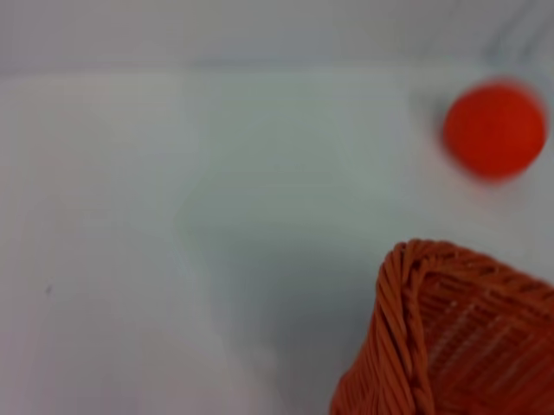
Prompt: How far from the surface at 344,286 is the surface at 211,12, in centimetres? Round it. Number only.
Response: 20

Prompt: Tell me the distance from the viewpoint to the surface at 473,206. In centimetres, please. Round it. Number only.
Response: 44

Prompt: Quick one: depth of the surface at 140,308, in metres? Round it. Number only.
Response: 0.29

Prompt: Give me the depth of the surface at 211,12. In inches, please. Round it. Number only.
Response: 13

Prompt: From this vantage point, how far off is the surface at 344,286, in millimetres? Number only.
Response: 348

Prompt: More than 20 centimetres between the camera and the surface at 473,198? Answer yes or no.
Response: Yes

